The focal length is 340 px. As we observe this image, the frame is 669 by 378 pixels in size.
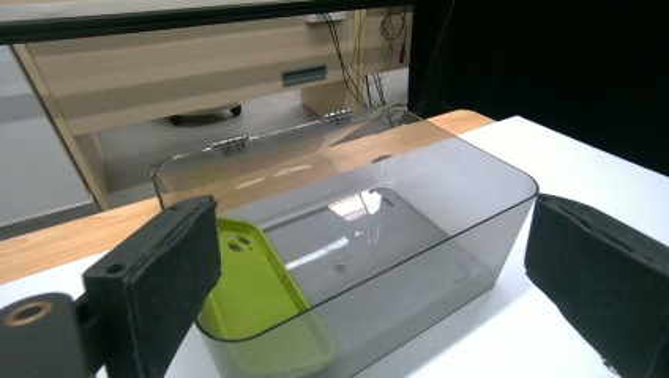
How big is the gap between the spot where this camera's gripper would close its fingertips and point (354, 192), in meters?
0.273

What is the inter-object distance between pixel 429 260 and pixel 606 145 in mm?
1271

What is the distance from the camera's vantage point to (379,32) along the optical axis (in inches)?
59.99

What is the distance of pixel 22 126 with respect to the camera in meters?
1.051

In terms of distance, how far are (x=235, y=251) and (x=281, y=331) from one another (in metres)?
0.144

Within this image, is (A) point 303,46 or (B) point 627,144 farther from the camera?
(A) point 303,46

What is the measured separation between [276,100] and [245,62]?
40.08 inches

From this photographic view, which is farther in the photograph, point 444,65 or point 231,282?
point 444,65

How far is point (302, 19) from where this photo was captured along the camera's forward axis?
131.3cm

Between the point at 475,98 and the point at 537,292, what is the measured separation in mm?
1409

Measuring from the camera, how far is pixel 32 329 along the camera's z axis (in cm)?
5.0

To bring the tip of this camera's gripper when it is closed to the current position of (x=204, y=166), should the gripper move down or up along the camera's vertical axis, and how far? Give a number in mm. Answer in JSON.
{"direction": "up", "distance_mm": 24}

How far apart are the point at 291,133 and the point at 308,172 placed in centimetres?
5.2

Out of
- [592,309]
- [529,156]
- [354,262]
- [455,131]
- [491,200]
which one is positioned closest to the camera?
[592,309]

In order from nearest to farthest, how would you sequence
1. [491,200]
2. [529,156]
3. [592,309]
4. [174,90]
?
[592,309]
[491,200]
[529,156]
[174,90]

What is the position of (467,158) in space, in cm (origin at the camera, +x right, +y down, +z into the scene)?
(11.1, -2.5, 28.2)

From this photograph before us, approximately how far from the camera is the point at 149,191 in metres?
1.455

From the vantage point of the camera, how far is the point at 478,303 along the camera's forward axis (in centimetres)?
26.9

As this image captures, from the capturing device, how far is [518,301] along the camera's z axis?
270 mm

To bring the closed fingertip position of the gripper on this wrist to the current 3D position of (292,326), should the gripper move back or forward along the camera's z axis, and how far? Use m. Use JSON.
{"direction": "forward", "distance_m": 0.040}

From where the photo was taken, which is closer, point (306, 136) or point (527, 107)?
point (306, 136)

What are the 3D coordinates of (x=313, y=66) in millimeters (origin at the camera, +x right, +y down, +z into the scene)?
(-88, -518, 1454)

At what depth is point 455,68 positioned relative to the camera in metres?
1.425

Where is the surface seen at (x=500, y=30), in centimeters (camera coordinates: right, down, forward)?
(64.4, -60.8, 130.7)

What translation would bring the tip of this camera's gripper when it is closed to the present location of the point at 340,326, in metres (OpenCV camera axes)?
(-0.008, 0.065, 0.064)

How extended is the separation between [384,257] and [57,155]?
4.263 ft

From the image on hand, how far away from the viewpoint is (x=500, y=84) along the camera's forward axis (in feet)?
4.554
